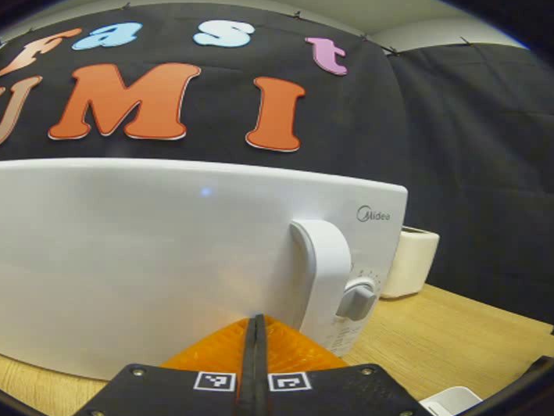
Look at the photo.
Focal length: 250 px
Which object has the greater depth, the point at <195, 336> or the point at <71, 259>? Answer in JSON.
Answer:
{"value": "point at <195, 336>"}
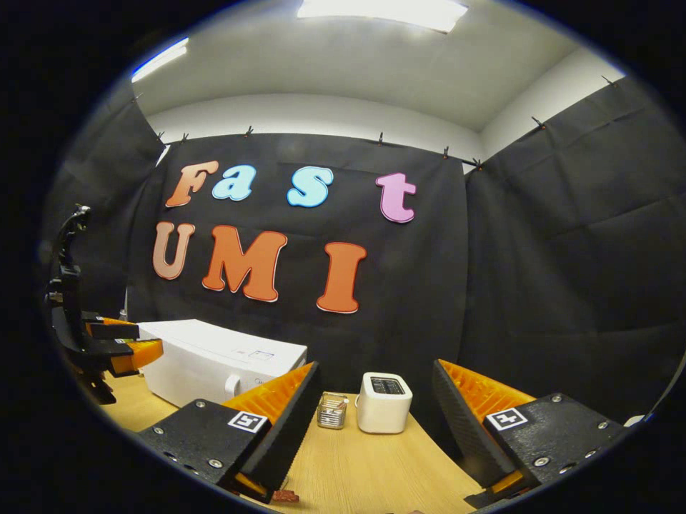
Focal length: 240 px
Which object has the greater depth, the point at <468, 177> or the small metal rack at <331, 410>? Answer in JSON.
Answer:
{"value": "point at <468, 177>"}
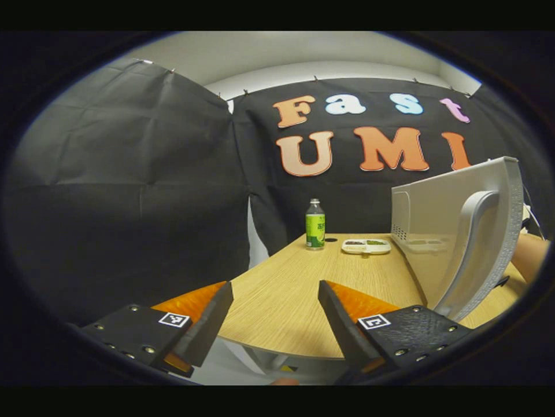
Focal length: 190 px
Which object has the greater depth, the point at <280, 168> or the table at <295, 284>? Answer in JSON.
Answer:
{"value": "point at <280, 168>"}
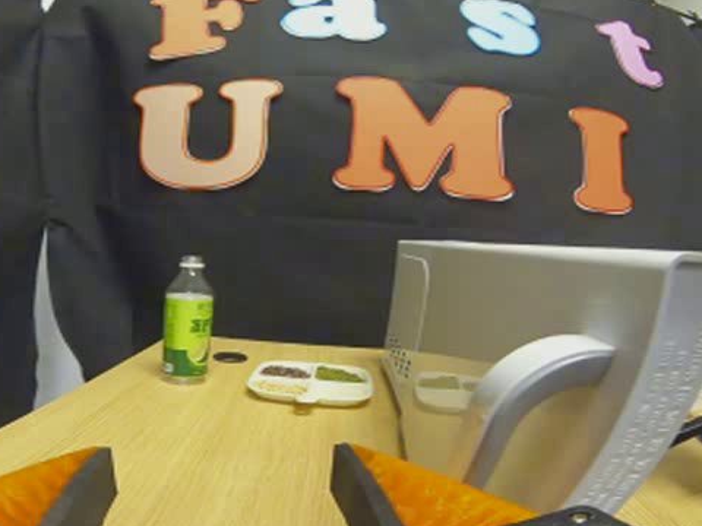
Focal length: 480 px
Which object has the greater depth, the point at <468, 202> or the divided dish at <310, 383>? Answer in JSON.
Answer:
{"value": "point at <468, 202>"}
